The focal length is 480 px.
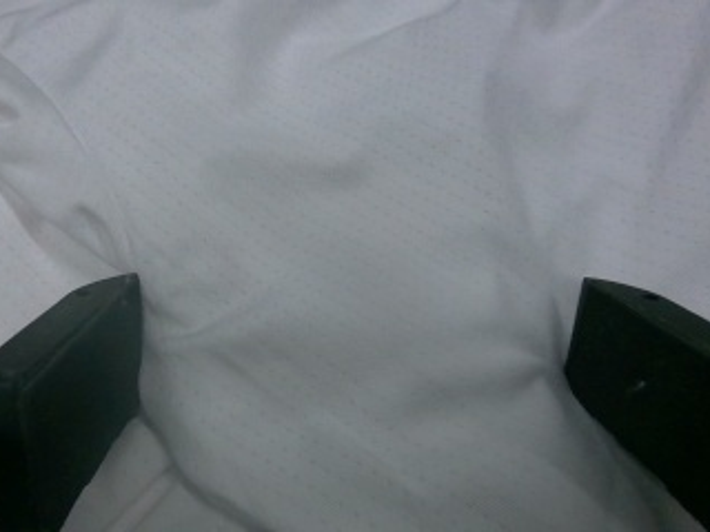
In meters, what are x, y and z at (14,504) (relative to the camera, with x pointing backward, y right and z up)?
(-0.059, -0.044, -0.031)

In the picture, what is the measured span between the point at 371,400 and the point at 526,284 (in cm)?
4.6

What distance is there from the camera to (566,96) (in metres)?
0.154

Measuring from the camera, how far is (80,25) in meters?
0.148

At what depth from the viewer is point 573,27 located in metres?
0.164

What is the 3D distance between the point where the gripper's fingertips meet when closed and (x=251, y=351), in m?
0.026

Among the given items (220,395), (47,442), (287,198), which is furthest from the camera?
(287,198)

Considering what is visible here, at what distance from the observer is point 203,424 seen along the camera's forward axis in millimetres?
95

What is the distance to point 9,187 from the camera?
0.428 ft

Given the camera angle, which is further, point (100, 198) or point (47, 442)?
point (100, 198)

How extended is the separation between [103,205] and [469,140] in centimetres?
10.5

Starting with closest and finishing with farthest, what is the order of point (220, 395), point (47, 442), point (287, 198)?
point (47, 442) < point (220, 395) < point (287, 198)

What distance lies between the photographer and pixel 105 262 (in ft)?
0.370

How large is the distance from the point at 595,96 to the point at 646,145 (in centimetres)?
2.1

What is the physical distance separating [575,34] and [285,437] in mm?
155

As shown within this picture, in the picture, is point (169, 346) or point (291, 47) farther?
point (291, 47)

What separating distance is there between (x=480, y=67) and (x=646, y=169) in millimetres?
57

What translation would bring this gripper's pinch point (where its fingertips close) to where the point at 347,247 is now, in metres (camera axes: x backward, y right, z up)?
(-0.011, -0.001, 0.011)

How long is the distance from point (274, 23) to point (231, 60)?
0.065 feet

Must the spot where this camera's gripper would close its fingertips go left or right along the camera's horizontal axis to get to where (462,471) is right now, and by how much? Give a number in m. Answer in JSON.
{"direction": "right", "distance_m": 0.027}

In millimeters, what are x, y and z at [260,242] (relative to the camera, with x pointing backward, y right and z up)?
(-127, -25, 6)

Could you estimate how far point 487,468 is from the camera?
0.387 ft

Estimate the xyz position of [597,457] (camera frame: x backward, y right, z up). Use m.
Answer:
(-0.100, 0.048, -0.038)

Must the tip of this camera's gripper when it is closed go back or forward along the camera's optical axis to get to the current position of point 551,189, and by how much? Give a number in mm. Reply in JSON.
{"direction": "forward", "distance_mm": 31}

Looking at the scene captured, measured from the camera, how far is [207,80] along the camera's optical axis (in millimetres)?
143

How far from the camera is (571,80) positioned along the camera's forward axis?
157mm

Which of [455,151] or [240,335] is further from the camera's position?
[455,151]
